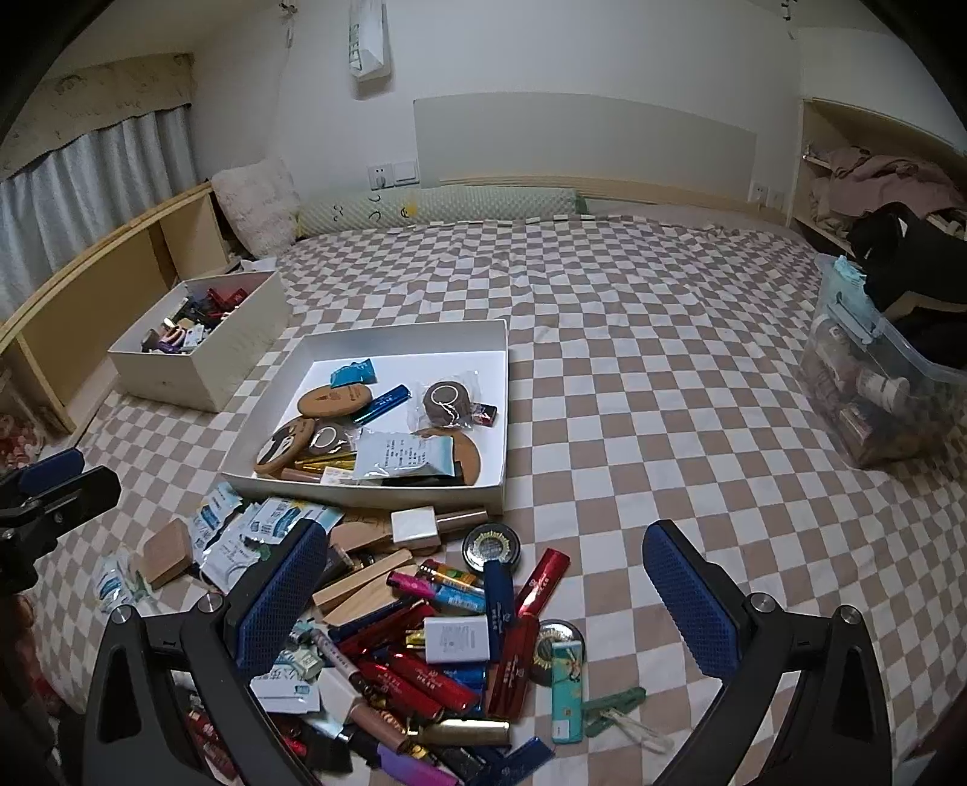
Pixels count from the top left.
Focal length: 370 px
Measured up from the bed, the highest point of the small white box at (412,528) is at 2.9 cm.
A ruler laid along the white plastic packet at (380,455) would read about 9.6 cm.
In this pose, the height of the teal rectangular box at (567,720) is 3.7 cm.
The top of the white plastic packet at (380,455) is 4.1 cm above the bed.
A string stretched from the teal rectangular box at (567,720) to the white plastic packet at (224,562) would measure 33.1 cm.
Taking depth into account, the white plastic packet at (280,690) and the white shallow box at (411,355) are 45.1 cm apart.
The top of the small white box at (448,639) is 4.1 cm above the bed.
